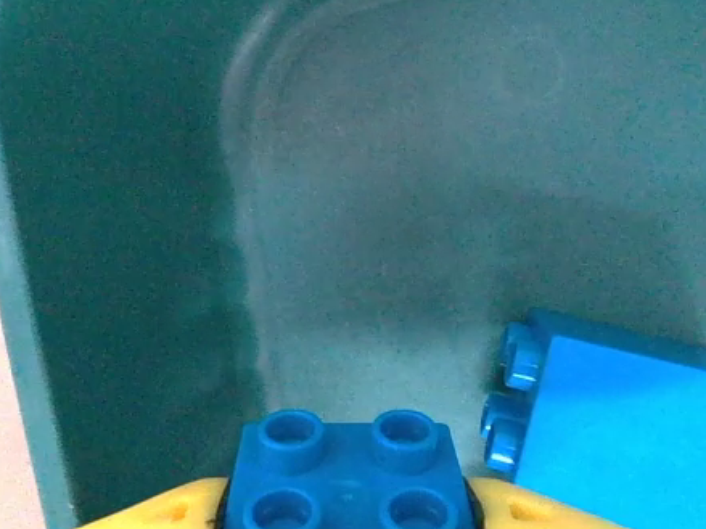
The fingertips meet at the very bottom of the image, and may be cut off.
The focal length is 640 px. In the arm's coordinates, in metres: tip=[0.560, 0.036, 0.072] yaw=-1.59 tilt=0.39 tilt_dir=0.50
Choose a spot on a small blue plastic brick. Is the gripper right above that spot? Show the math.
Small blue plastic brick: at (354, 520)
Going straight down, the gripper lands at: (350, 515)
Offset right in the image ≈ 0.004 m
Offset up in the image ≈ 0.006 m
Image right, in the arm's axes = (cos(yaw), sin(yaw)) = (cos(-1.59), sin(-1.59)) = (-0.019, -1.000)
Image up, in the arm's axes = (-sin(yaw), cos(yaw)) = (1.000, -0.019)
Move = offset right × image right + offset up × image up = 0.004 × (-0.019, -1.000) + 0.006 × (1.000, -0.019) = (0.006, -0.004) m
Target = tip + move = (0.560, 0.036) + (0.006, -0.004) = (0.566, 0.032) m
Distance to move = √(0.006² + (-0.004)²) = 0.007 m
Lined up (within 0.02 m)? 0.007 < 0.02, so yes
